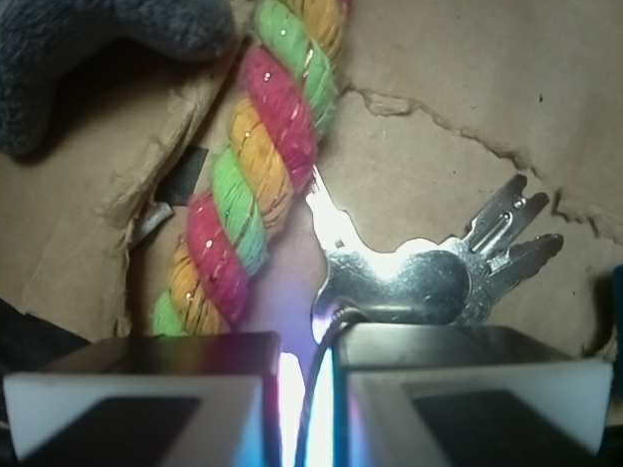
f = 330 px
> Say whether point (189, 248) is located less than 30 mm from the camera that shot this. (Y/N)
N
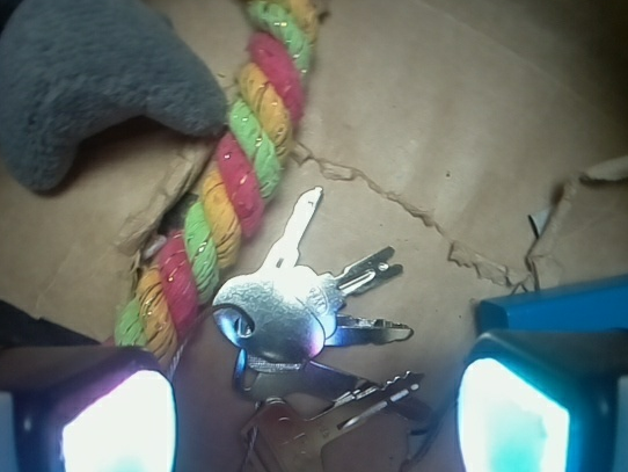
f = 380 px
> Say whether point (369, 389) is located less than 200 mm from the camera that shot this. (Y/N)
Y
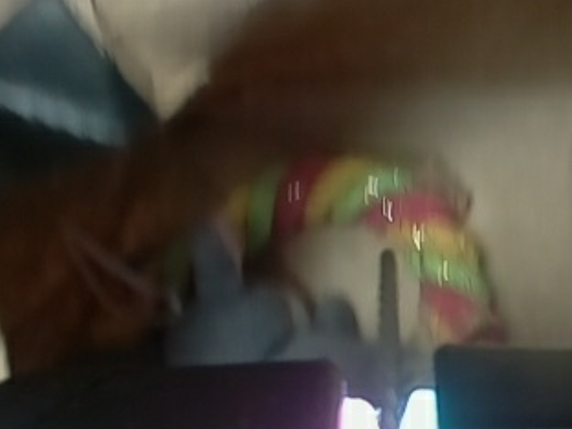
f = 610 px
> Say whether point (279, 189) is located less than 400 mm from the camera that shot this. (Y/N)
Y
